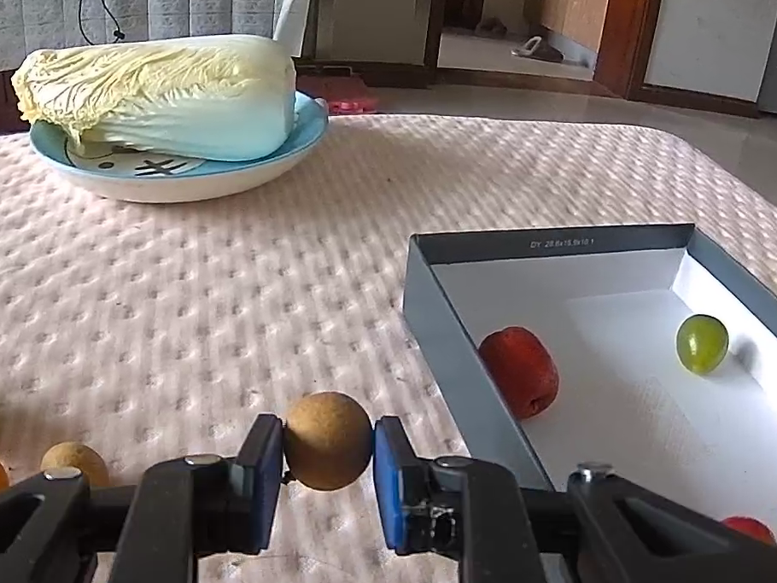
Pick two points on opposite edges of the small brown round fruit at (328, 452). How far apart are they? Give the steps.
Actual size ≈ 2.2 cm
Opposite edges: (328, 392), (328, 490)
Size in the image = 490 - 392 = 98 px
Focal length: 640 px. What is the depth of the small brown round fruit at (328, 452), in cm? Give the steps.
Depth = focal length * actual size / size in the image = 640 * 2.2 / 98 = 14.4 cm
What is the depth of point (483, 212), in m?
0.39
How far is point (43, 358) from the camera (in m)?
0.26
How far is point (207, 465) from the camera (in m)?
0.10
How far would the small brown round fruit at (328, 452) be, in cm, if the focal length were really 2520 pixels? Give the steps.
Depth = focal length * actual size / size in the image = 2520 * 2.2 / 98 = 56.6 cm
